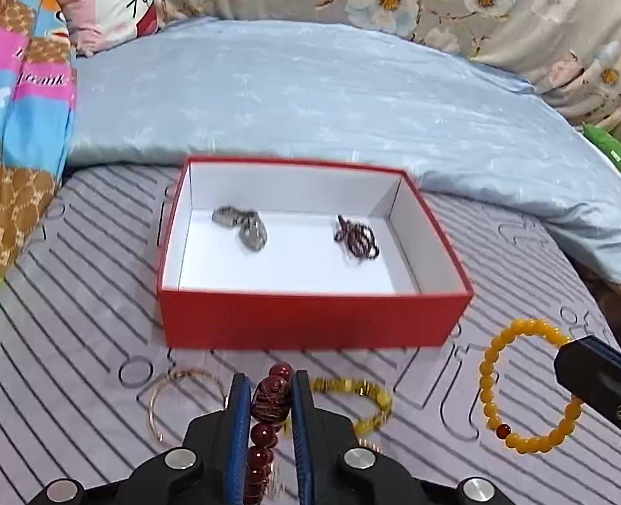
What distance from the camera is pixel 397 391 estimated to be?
279mm

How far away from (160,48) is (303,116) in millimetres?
482

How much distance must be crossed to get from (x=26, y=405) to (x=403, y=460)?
0.271m

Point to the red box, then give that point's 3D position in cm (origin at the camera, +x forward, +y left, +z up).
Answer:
(313, 315), at (26.2, -0.3, -4.2)

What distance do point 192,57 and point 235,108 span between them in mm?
306

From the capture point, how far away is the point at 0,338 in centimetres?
23.8

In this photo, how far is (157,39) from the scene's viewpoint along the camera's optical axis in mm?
839

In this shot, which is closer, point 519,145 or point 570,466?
point 570,466

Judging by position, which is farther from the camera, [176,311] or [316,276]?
[316,276]

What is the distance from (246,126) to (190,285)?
25.7 cm

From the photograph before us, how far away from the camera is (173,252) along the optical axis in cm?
29.3

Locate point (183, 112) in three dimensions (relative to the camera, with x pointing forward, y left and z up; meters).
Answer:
(0.499, 0.172, 0.197)

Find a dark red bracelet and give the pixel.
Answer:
(266, 429)

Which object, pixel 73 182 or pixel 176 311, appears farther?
pixel 73 182

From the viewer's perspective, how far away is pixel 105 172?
0.432m

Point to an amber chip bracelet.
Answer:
[364,397]

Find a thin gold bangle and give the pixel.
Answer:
(167, 397)

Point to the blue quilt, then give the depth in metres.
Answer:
(333, 98), 0.628 metres

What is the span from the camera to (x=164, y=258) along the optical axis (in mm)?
256

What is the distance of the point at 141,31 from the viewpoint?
0.847 m

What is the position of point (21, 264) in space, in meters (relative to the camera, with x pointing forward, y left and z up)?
(0.301, 0.276, -0.007)

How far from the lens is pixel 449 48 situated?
110.3 centimetres
